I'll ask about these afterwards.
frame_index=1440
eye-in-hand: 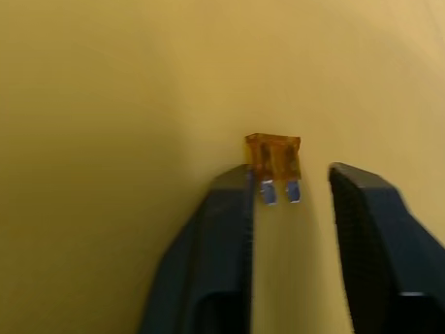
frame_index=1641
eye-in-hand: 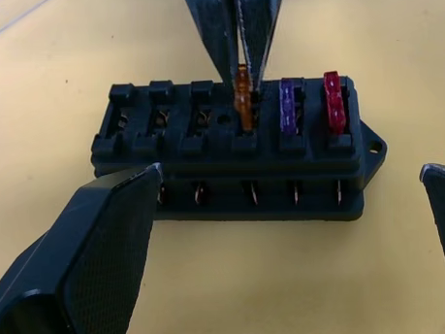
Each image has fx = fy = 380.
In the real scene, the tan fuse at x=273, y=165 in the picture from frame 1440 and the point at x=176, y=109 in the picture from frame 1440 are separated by 29 mm, point to point.
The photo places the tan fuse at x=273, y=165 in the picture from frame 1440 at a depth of 101 mm.
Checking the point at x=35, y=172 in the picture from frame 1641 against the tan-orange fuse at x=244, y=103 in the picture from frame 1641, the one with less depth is the tan-orange fuse at x=244, y=103 in the picture from frame 1641.
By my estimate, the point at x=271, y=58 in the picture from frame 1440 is 119 mm from the camera.
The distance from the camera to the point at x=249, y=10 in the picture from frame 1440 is 119 mm.
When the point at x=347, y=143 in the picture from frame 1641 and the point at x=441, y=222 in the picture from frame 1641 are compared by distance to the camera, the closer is the point at x=441, y=222 in the picture from frame 1641.
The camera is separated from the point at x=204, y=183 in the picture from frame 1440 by 91 mm.
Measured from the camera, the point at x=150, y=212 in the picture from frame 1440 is 80 mm away.
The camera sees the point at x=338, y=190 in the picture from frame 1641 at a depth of 123 mm.
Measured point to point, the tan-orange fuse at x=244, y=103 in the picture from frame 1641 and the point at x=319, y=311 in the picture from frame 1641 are 69 mm apart.
